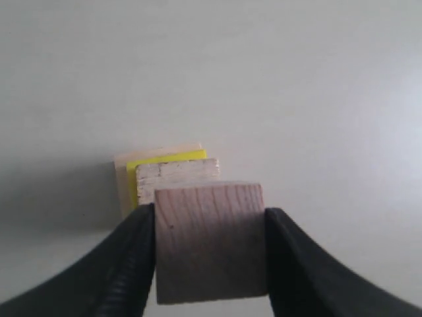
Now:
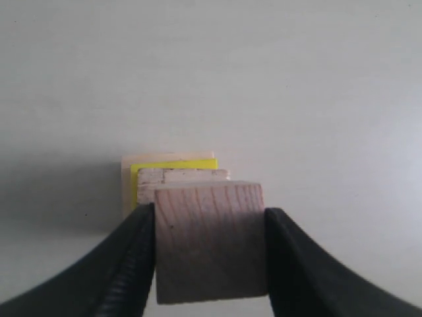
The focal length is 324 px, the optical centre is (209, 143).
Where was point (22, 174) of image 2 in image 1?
[17, 182]
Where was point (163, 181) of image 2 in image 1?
[159, 175]
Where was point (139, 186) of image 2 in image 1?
[138, 181]
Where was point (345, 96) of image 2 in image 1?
[319, 78]
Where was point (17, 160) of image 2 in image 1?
[10, 169]
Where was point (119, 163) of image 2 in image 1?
[112, 162]
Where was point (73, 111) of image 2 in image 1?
[60, 116]
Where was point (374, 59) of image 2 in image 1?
[343, 41]
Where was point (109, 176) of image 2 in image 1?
[103, 175]
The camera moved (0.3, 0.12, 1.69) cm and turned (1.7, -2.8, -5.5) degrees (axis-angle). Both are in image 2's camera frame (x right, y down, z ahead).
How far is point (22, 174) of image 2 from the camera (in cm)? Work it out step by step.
In image 1: (17, 182)
Lens distortion: small
Corrected for the turn = (17, 182) rotated by (-1.7, 2.8, 5.5) degrees = (34, 173)
Parallax in x = 34 - 22 = 12 px
Pixels from centre = 34 - 209 = -175 px
Depth = (focal length × move right - pixels from centre × move ahead) / parallax = (324 × 0.3 - (-175) × 1.69) / 12 = (97.2 - (-295.75)) / 12 = 392.95 / 12 = 32.7 cm
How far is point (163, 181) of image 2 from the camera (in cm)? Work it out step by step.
In image 1: (159, 175)
Lens distortion: small
Corrected for the turn = (159, 175) rotated by (-1.7, 2.8, 5.5) degrees = (172, 180)
Parallax in x = 172 - 163 = 9 px, too small to triangulate
Depth ≈ 16.7 cm
